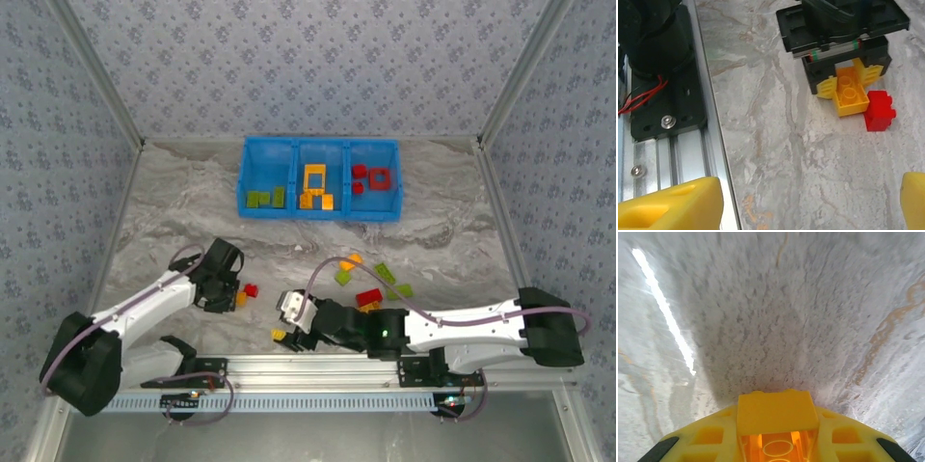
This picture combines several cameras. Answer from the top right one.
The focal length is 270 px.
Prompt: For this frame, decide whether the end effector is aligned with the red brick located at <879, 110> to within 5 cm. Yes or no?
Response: No.

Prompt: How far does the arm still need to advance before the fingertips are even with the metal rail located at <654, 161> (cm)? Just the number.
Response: 13.1

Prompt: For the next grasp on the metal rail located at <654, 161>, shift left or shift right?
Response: left

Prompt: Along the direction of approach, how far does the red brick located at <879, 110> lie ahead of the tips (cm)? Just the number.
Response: 16.3

